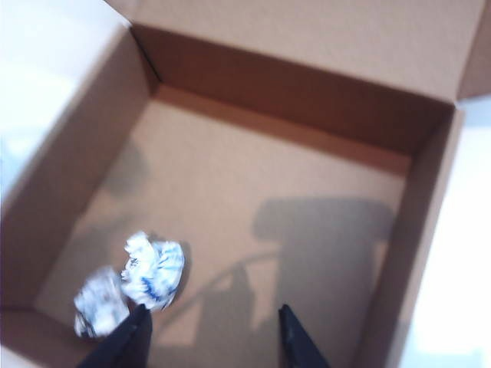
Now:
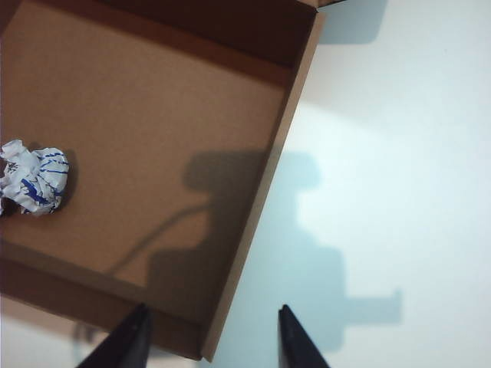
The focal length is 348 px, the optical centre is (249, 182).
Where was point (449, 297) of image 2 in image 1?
out of view
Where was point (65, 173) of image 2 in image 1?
[180, 270]
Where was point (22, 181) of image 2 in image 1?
[141, 279]
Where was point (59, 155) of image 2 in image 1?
[176, 250]
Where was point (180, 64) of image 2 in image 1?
[292, 157]
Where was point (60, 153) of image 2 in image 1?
[178, 248]
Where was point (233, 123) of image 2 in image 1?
[349, 218]
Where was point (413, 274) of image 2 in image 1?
out of view
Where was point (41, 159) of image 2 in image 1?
[160, 254]
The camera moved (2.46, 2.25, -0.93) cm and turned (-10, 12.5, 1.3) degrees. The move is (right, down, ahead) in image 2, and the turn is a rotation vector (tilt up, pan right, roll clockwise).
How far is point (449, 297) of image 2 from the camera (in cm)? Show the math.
Match in image 1: out of view, so can't triangulate
Depth by eye ~ 22.8 cm
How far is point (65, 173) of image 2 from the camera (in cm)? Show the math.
Match in image 1: (180, 270)
Lens distortion: small
With the camera's turn undone = (180, 270) rotated by (10, -12.5, -1.3) degrees = (101, 214)
Shift in y = 214 - 173 = 41 px
Pixels from centre = 214 - 182 = 32 px
Depth = (focal length * move down - pixels from centre * move ahead) / shift = (348 * 2.25 - 32 * (-0.93)) / 41 = (783 - (-29.76)) / 41 = 812.76 / 41 = 19.8 cm
